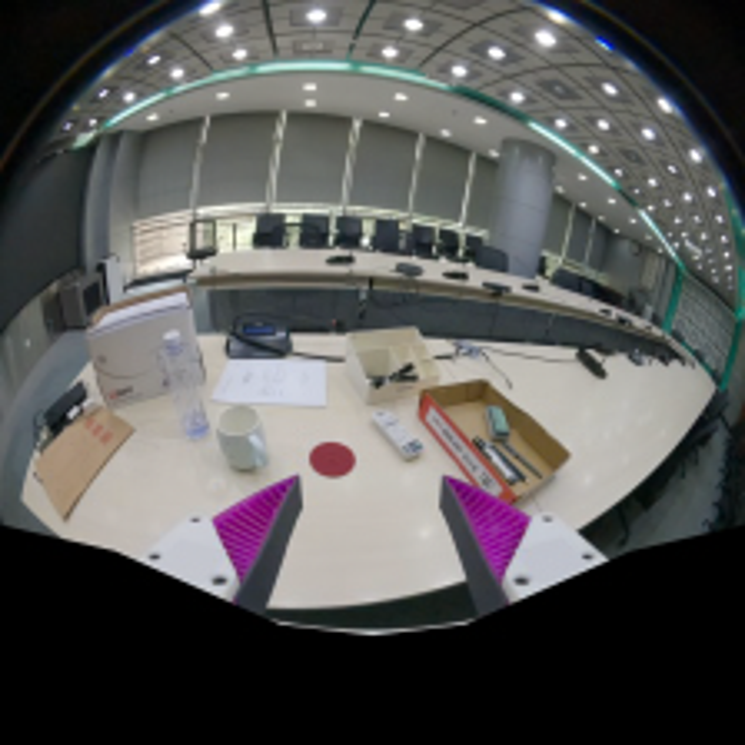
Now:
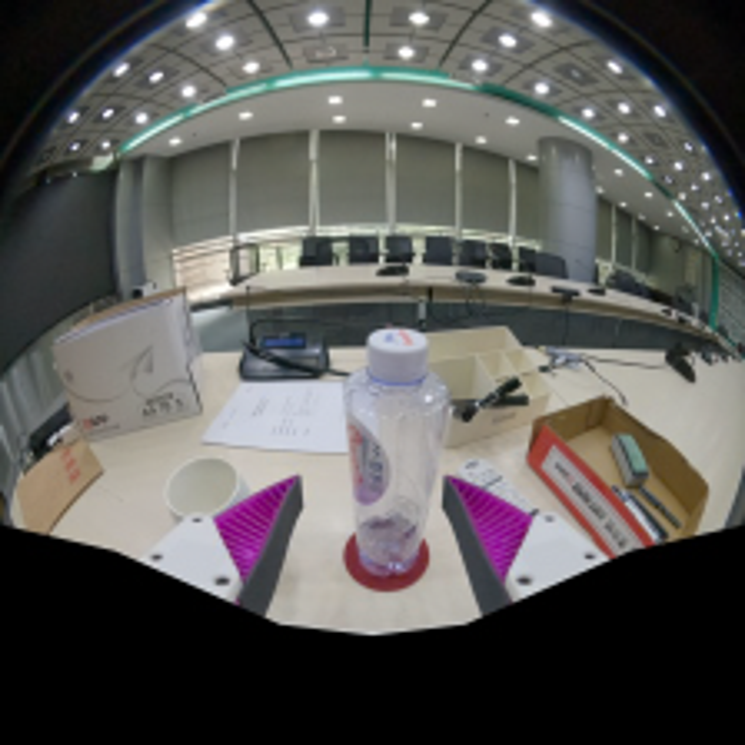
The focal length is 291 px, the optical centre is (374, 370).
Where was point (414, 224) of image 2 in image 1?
[366, 207]
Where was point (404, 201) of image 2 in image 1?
[360, 184]
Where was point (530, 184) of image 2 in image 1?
[487, 177]
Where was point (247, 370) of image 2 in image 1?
[232, 350]
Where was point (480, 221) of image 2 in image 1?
[432, 207]
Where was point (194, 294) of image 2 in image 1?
[149, 266]
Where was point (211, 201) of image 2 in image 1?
[176, 175]
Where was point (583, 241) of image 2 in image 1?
[530, 237]
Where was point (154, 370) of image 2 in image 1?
[174, 353]
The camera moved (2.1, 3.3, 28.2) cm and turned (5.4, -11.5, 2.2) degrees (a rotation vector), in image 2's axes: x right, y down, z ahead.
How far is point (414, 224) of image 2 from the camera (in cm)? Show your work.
Match in image 1: (366, 207)
Lens distortion: too large to triangulate
Depth ≈ 478.8 cm
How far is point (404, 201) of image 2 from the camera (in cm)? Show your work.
Match in image 1: (360, 184)
Lens distortion: too large to triangulate
Depth ≈ 453.8 cm
